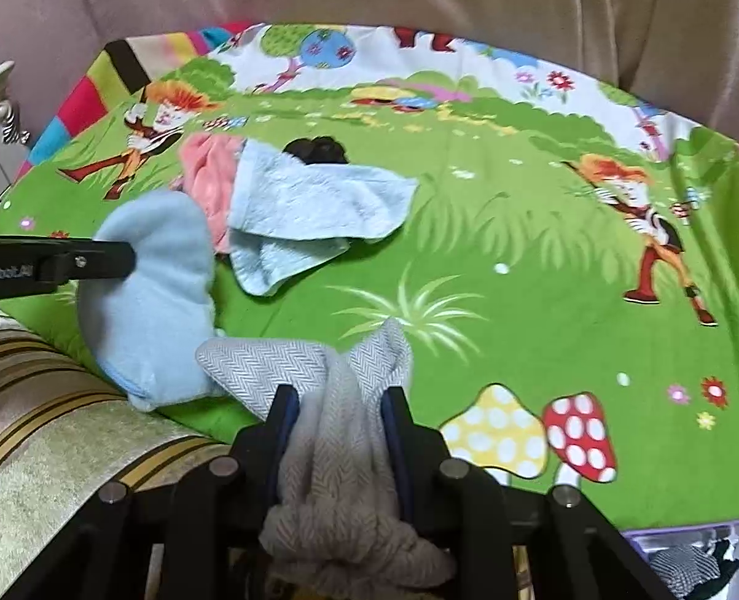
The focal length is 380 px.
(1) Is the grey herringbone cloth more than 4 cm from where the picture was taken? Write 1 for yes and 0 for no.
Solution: 1
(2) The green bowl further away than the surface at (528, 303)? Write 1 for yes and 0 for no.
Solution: no green bowl in view
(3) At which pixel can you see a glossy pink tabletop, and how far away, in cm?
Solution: no glossy pink tabletop in view
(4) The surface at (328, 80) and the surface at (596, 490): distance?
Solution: ~60.1 cm
